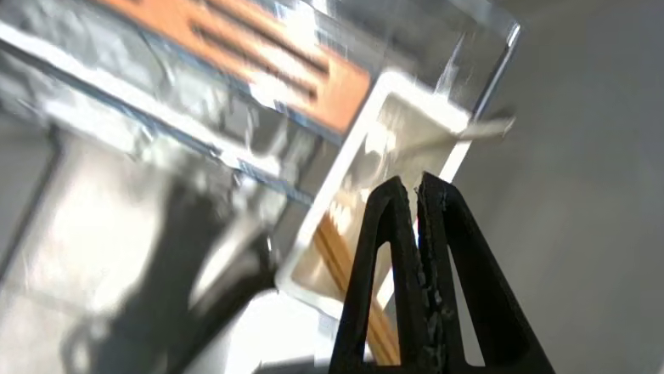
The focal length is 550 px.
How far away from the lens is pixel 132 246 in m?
0.92

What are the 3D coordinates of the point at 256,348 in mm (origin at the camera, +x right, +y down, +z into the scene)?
(-103, 220, 741)

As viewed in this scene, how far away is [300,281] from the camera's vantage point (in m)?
0.37

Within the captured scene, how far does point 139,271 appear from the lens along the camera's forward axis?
93.1 centimetres

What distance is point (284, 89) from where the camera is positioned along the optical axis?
37.7 cm

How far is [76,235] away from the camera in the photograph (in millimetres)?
906

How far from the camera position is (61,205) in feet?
2.94

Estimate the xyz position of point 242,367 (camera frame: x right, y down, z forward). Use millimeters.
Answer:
(-120, 242, 729)

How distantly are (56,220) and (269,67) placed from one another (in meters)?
0.67

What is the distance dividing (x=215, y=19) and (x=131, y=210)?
2.021 feet

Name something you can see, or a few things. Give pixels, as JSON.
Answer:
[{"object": "chopsticks", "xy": [345, 270]}]

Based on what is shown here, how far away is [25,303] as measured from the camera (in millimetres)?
907

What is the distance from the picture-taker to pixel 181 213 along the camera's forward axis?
3.040 feet
